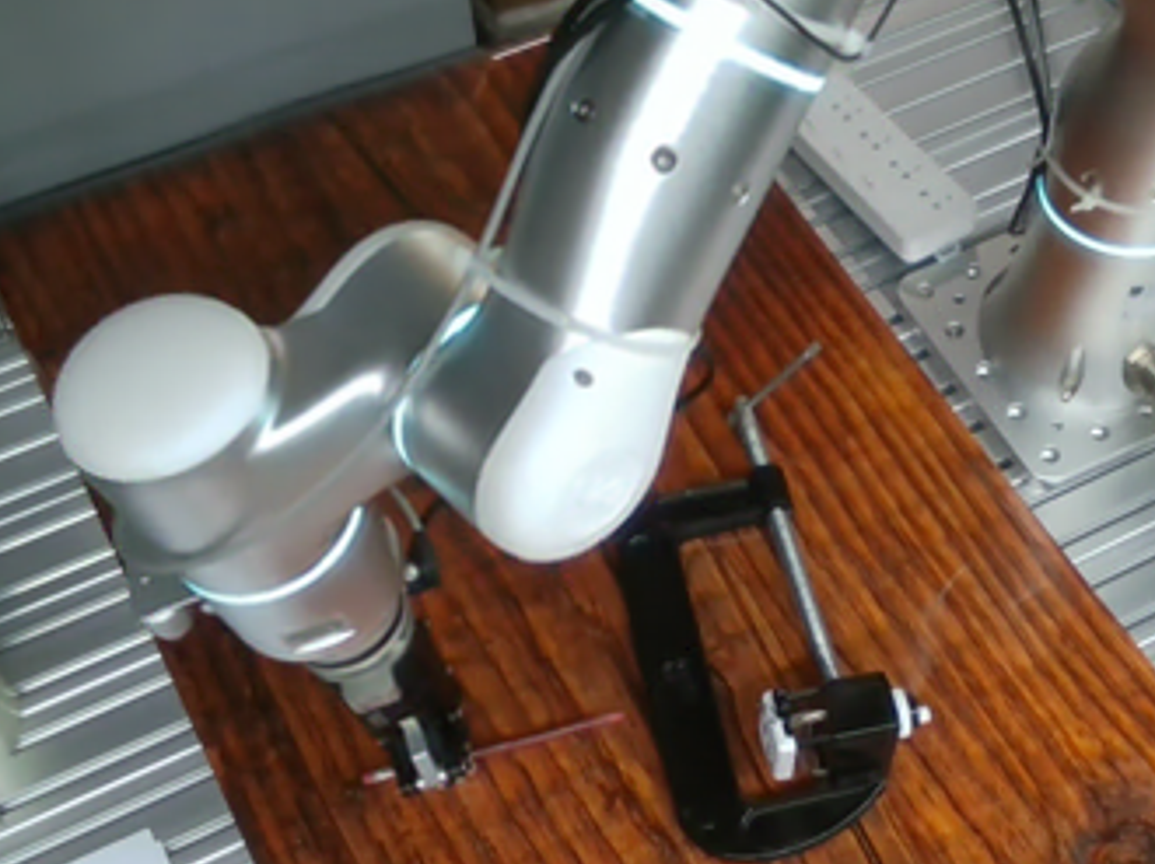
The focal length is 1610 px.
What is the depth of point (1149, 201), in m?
1.066
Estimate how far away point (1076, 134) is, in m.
1.058
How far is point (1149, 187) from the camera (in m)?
1.055
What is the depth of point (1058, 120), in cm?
107.8
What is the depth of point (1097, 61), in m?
1.021
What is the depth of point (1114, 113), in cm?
102.2
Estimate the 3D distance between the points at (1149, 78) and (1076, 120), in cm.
7.2
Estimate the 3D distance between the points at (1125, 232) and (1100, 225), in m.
0.017
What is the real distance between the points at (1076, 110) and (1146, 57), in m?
0.077
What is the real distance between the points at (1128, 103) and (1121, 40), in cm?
4.0
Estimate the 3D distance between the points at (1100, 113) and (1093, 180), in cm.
5.0
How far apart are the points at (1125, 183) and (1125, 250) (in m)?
0.060
